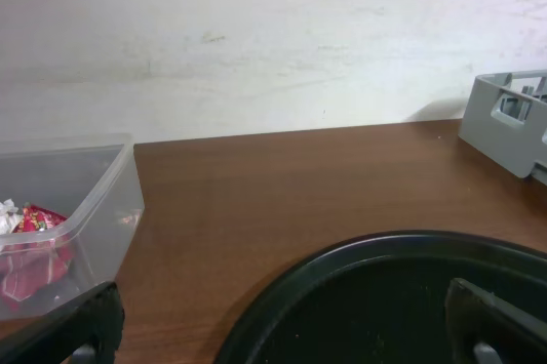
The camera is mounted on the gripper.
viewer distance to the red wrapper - 9.7 inches
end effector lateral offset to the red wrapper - left by 7.5 inches
